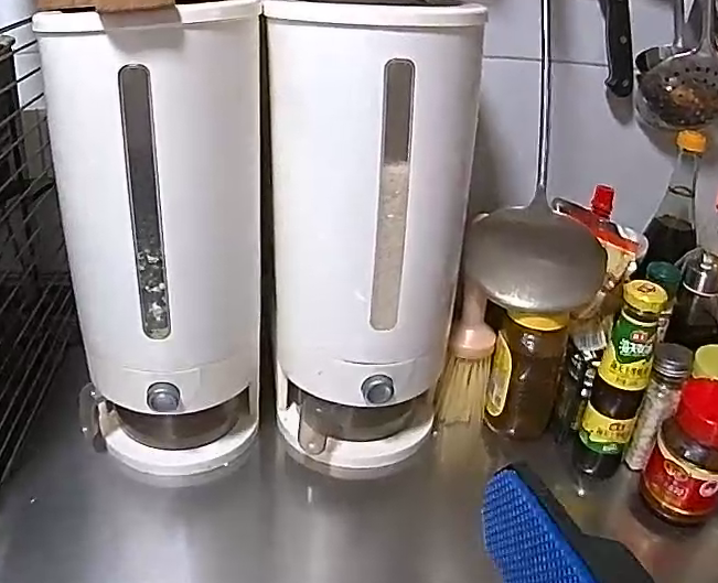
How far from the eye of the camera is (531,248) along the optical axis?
1.782ft

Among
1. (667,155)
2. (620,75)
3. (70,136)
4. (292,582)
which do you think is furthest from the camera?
(667,155)

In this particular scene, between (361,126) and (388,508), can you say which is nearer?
(361,126)

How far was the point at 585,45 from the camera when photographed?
24.68 inches

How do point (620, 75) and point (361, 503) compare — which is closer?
point (361, 503)

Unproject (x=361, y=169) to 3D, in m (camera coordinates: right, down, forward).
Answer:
(0.003, -0.084, 0.464)

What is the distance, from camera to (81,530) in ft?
1.611

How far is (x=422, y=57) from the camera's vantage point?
430mm

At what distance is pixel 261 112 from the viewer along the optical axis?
20.08 inches

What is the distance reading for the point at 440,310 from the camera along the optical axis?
553 mm

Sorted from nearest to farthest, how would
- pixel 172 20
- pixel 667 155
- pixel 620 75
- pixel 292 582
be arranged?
1. pixel 172 20
2. pixel 292 582
3. pixel 620 75
4. pixel 667 155

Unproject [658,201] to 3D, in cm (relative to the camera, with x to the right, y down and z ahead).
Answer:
(34.9, -9.9, 72.3)

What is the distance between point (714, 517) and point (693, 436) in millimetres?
112

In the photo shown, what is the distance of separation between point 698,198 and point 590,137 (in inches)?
6.97

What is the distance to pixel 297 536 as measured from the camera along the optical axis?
0.517 meters

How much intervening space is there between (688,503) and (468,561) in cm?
20.0

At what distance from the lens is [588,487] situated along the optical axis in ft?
1.919

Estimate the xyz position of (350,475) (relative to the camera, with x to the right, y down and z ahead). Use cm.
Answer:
(-0.4, 16.2, 58.6)

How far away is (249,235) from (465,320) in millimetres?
224

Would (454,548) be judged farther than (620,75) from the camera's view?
No

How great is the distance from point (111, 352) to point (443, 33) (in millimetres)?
344

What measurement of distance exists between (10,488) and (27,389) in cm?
11.4

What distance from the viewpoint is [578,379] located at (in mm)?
607
